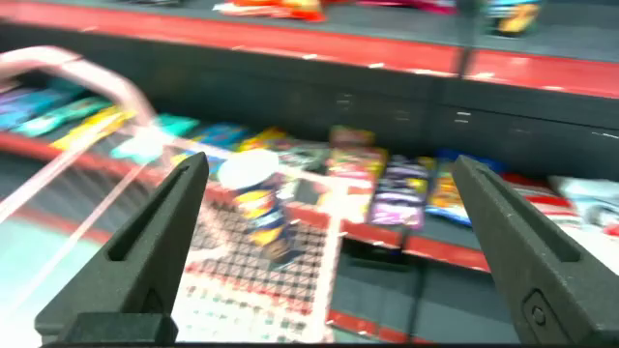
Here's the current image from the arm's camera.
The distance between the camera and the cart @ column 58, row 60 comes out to 535 millimetres.
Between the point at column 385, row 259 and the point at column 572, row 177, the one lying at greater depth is the point at column 385, row 259.
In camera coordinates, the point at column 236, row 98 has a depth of 962 millimetres.
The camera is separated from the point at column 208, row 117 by 1047 millimetres.
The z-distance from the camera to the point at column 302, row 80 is 856 millimetres.
